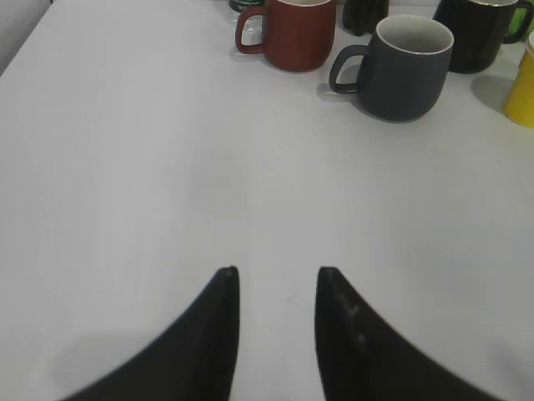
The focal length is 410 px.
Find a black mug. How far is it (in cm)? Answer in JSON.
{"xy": [397, 87], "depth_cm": 42.0}
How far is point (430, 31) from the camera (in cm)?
43.8
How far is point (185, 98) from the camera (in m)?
0.464
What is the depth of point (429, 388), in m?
0.063
